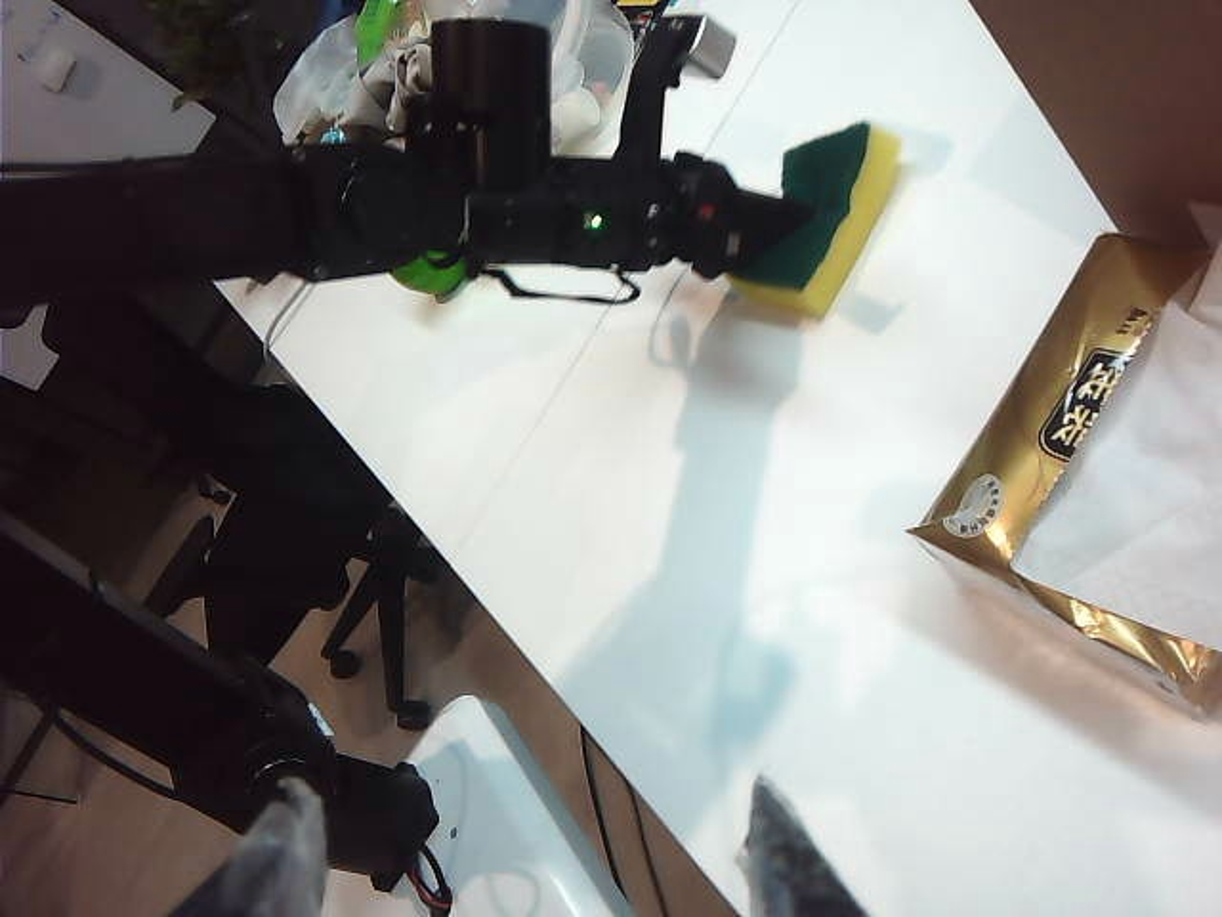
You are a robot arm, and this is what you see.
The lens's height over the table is 33.3 cm.
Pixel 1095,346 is 6.1 cm above the table.
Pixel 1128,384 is 6.3 cm above the table.
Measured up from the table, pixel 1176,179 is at 8.0 cm.
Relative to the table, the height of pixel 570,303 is 0.0 cm.
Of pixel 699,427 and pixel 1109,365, pixel 699,427 is lower.
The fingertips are 26.6 cm off the table.
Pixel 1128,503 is 5.9 cm above the table.
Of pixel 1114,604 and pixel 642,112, pixel 1114,604 is lower.
